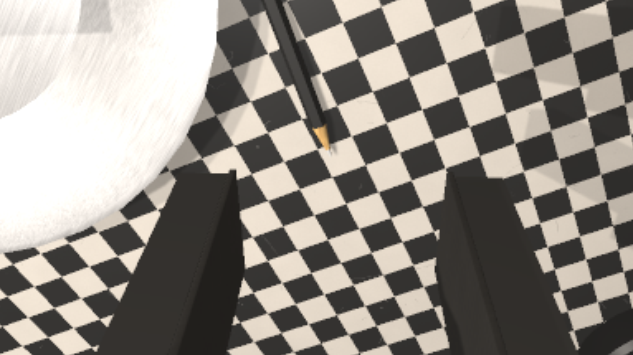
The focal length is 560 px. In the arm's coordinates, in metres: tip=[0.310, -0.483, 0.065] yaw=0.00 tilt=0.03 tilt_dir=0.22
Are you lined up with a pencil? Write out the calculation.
Pencil: at (273, 7)
Spot straight below the gripper: (332, 8)
Offset right in the image ≈ -0.022 m
Offset up in the image ≈ 0.002 m
Image right, in the arm's axes = (cos(yaw), sin(yaw)) = (cos(0.00), sin(0.00)) = (1.000, 0.000)
Image up, in the arm's axes = (-sin(yaw), cos(yaw)) = (0.000, 1.000)
Move = offset right * image right + offset up * image up = -0.022 * (1.000, 0.000) + 0.002 * (0.000, 1.000) = (-0.022, 0.002) m
New position = tip + move = (0.310, -0.483) + (-0.022, 0.002) = (0.288, -0.481) m
Distance to move = sqrt((-0.022)^2 + 0.002^2) = 0.022 m
Lined up (within 0.02 m)? 0.022 >= 0.02, so no
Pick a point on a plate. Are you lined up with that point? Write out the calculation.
Plate: at (48, 47)
Spot straight below the gripper: (332, 8)
Offset right in the image ≈ -0.110 m
Offset up in the image ≈ -0.015 m
Image right, in the arm's axes = (cos(yaw), sin(yaw)) = (cos(0.00), sin(0.00)) = (1.000, 0.000)
Image up, in the arm's axes = (-sin(yaw), cos(yaw)) = (0.000, 1.000)
Move = offset right * image right + offset up * image up = -0.110 * (1.000, 0.000) + (-0.015) * (0.000, 1.000) = (-0.110, -0.015) m
New position = tip + move = (0.310, -0.483) + (-0.110, -0.015) = (0.200, -0.498) m
Distance to move = sqrt((-0.110)^2 + (-0.015)^2) = 0.111 m
Lined up (within 0.02 m)? 0.111 >= 0.02, so no
